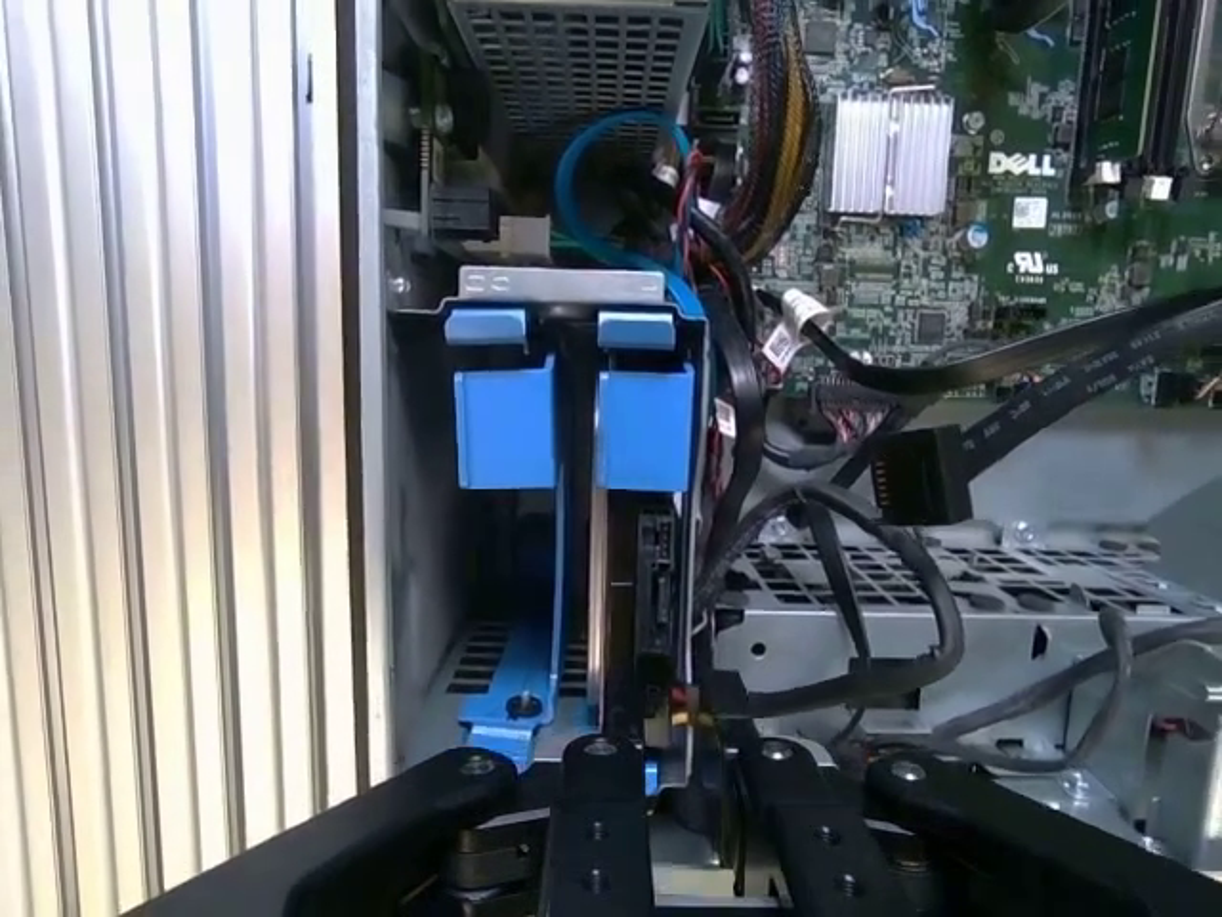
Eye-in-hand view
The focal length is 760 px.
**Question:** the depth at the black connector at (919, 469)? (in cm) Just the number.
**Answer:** 10.9

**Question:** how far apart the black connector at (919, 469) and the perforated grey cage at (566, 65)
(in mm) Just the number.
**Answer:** 128

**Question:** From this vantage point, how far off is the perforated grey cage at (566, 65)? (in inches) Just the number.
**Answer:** 6.9

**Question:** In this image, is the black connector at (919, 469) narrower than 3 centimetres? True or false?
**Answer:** true

